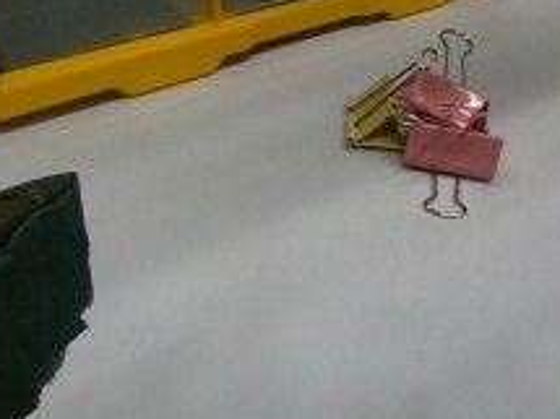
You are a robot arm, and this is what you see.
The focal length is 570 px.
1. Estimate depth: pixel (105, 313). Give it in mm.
That's 198 mm.
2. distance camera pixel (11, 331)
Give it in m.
I'd estimate 0.073 m.
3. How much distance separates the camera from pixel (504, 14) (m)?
Looks like 0.392 m.
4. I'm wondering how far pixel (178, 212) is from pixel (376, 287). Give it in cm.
About 8.7 cm apart.
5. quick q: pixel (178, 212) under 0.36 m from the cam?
Yes.
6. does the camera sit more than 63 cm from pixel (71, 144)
No.
